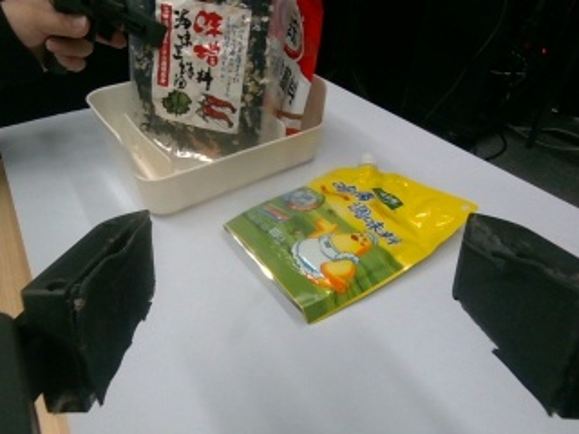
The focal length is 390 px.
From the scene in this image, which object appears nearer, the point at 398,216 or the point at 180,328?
the point at 180,328

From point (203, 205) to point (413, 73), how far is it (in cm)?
143.6

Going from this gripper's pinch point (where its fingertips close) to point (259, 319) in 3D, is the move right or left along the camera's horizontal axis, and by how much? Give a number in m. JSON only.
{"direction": "left", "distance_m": 0.025}

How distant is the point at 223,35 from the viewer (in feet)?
1.168

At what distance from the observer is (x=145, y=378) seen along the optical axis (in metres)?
0.265

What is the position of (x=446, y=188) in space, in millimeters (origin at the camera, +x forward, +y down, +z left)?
(446, -31, -172)

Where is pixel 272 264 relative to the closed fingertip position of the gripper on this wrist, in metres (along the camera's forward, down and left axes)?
(0.215, 0.034, 0.017)

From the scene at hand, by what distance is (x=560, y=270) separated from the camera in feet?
0.227

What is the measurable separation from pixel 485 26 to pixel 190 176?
136.9 centimetres

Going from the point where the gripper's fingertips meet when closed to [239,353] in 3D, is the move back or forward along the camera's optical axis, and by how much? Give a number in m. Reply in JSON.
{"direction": "forward", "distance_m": 0.171}

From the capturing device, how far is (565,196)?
151.7 cm

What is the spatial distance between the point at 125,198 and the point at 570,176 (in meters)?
1.770

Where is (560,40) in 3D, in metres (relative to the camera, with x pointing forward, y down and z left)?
(1.721, -0.745, -1.138)

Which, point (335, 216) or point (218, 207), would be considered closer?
point (335, 216)

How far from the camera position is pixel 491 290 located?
3.29 inches

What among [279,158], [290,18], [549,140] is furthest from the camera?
[549,140]

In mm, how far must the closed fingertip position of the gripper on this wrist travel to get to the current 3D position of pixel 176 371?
204

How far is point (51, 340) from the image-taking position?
0.060 m

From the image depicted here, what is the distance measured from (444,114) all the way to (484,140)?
13.56 inches

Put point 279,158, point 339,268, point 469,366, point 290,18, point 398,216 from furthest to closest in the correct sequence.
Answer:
point 279,158 > point 398,216 > point 290,18 > point 339,268 > point 469,366

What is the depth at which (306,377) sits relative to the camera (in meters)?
0.272

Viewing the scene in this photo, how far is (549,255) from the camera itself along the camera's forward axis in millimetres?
74

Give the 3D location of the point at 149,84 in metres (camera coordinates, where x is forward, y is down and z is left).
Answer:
(0.395, -0.137, 0.144)

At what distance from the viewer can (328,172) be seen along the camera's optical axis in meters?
0.448

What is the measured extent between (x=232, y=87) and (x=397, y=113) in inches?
58.08

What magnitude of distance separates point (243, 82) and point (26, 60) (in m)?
0.239

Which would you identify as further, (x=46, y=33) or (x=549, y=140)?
(x=549, y=140)
